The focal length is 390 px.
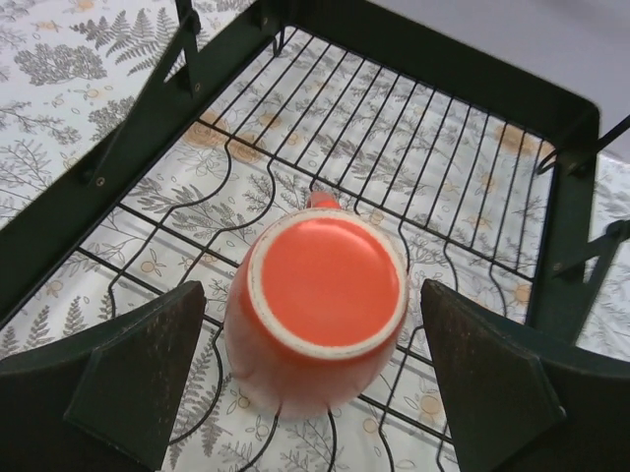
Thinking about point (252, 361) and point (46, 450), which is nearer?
point (46, 450)

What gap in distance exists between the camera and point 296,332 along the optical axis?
0.415 feet

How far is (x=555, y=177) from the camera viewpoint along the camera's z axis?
0.319m

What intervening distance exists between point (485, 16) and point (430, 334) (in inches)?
13.16

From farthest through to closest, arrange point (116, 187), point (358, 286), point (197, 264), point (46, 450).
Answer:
point (197, 264) > point (116, 187) > point (358, 286) > point (46, 450)

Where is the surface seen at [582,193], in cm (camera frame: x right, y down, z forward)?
(18.8, -3.3, 27.0)

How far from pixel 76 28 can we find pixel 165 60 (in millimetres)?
209

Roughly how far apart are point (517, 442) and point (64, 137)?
0.345m

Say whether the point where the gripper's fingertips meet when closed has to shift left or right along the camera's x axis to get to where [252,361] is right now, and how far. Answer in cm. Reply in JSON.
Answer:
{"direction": "left", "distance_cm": 2.2}

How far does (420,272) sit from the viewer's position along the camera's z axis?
289mm

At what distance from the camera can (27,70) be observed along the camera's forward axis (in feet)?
1.059

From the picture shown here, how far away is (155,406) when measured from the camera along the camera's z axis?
10.4cm

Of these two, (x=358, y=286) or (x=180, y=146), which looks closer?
(x=358, y=286)

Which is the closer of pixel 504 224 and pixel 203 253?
pixel 203 253

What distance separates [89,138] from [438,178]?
0.287m

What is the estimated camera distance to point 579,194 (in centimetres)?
27.4

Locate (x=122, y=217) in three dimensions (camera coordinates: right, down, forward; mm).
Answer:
(-137, -16, 274)

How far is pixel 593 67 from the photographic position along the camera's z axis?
13.33 inches

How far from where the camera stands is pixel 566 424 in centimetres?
6.3

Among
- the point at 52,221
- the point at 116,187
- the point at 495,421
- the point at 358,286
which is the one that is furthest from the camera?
the point at 116,187

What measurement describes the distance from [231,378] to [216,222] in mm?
110

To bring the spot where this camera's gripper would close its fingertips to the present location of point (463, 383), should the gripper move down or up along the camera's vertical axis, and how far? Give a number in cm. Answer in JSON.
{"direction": "down", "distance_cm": 2.1}

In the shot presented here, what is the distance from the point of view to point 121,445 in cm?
8.6

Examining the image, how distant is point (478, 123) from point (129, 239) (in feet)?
1.038

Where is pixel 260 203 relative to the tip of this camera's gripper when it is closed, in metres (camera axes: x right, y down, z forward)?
(-0.041, -0.048, 0.147)

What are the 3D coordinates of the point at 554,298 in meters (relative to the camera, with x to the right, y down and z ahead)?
(0.150, 0.036, 0.240)

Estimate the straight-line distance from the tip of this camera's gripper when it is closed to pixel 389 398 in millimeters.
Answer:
133
